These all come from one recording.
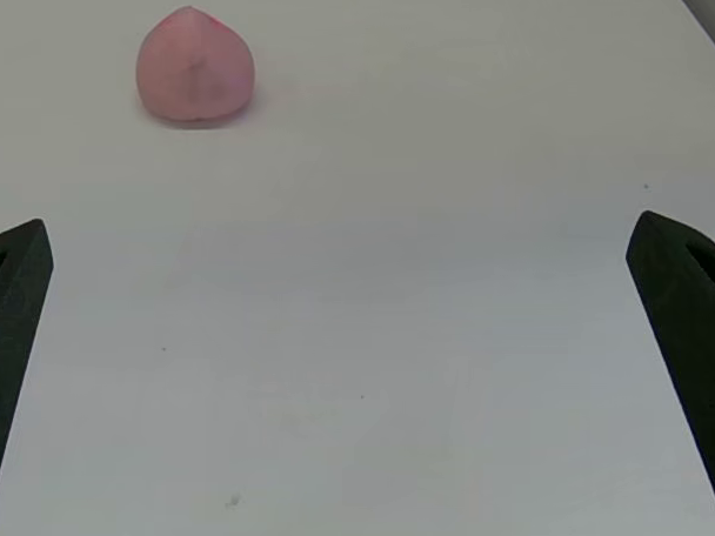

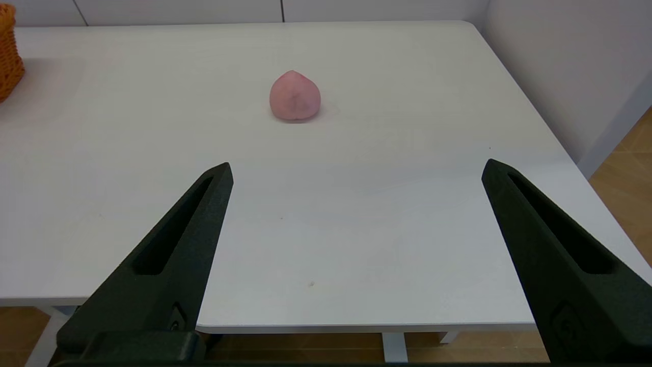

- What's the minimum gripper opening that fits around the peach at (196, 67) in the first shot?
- 6 centimetres
